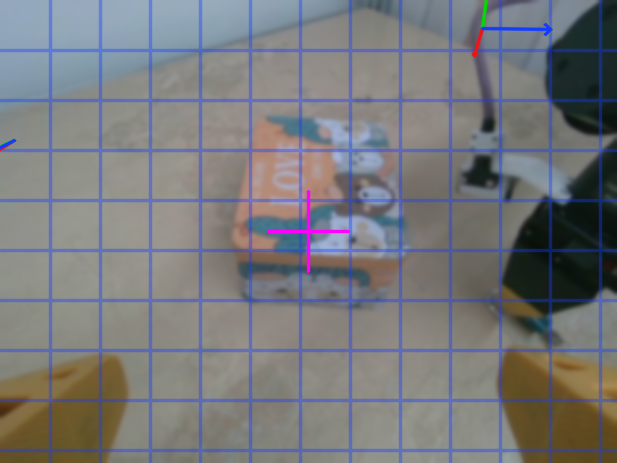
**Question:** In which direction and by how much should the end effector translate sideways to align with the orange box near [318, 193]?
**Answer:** 0.009 m right.

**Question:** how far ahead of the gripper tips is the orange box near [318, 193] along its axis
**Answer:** 0.217 m.

